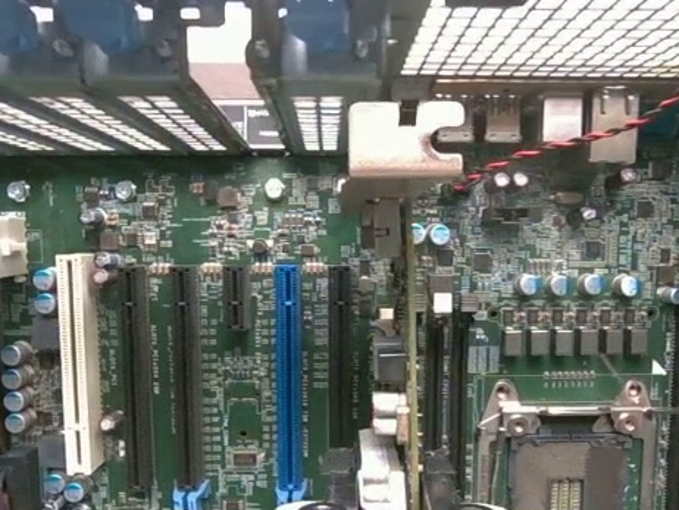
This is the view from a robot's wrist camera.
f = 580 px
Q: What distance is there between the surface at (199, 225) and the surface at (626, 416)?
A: 18.9 centimetres or so.
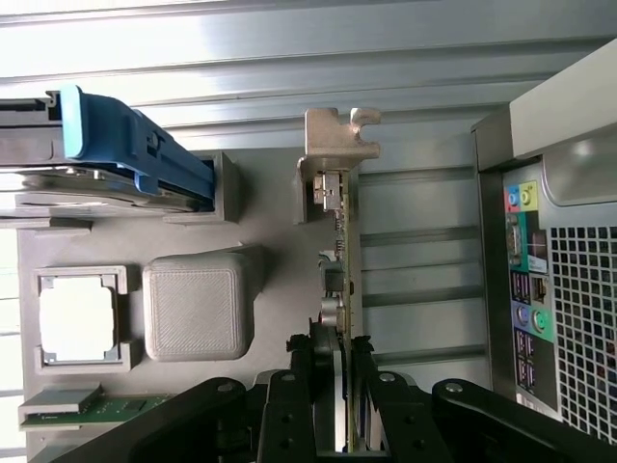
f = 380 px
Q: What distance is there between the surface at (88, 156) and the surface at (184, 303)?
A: 4.3 centimetres or so.
